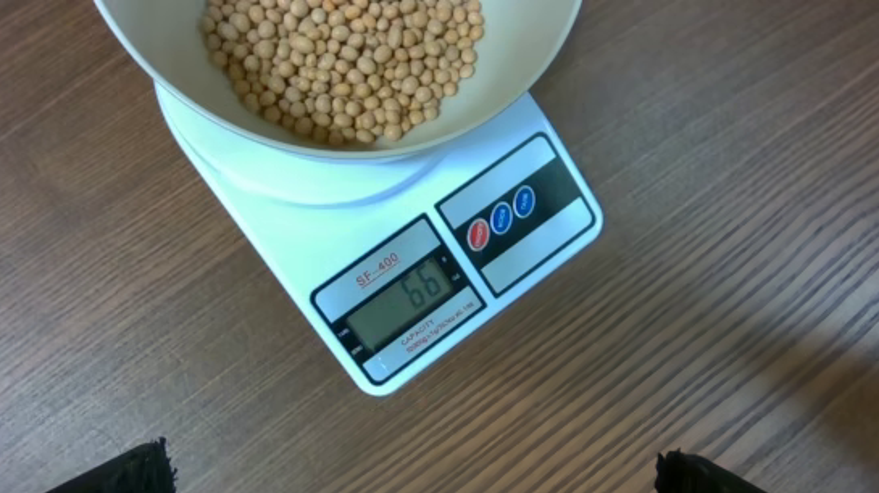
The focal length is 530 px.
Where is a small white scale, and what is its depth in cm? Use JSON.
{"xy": [407, 242], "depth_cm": 24.7}
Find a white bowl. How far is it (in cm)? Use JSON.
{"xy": [154, 24], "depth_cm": 18.1}
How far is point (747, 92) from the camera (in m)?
0.298
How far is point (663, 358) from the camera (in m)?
0.287
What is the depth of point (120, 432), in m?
0.247
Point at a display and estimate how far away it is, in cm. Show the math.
Position in the image: (421, 287)
Edges: (356, 336), (442, 273)
Size in the image = sqrt((442 - 356)^2 + (336 - 273)^2) = 107 px
Physical size ≈ 5.1 cm
Depth = focal length * physical size / size in the image = 530 * 5.1 / 107 = 25.3 cm
